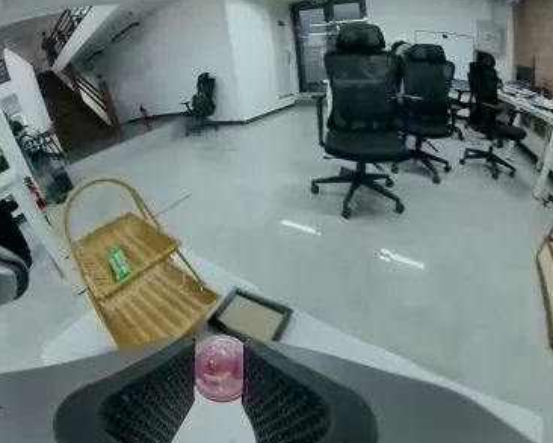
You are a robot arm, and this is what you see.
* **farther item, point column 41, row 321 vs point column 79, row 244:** point column 41, row 321
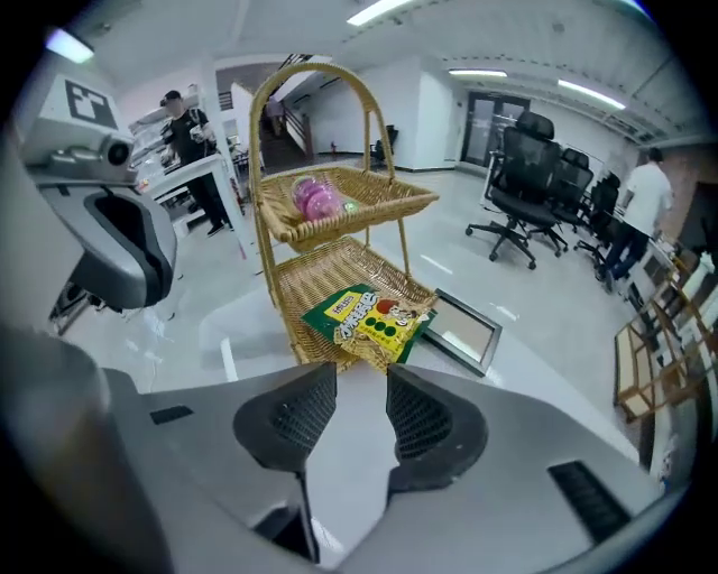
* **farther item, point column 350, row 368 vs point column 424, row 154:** point column 424, row 154
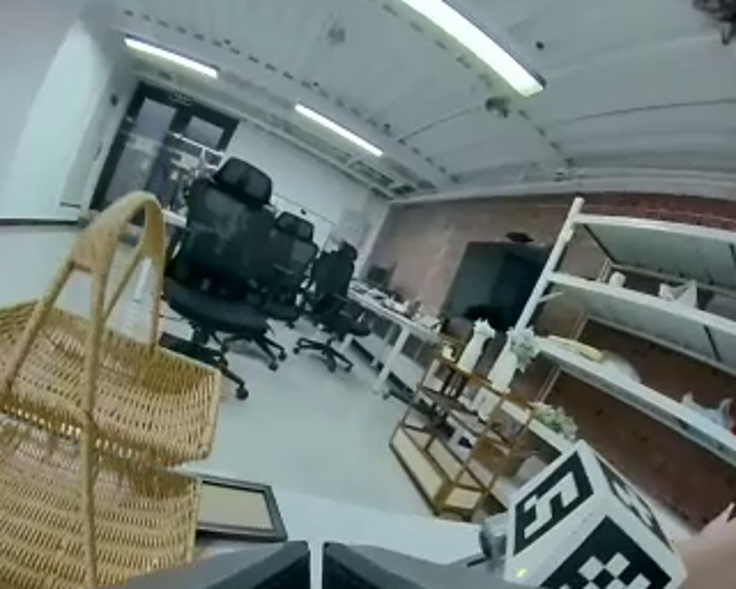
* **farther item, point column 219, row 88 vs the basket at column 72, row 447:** point column 219, row 88
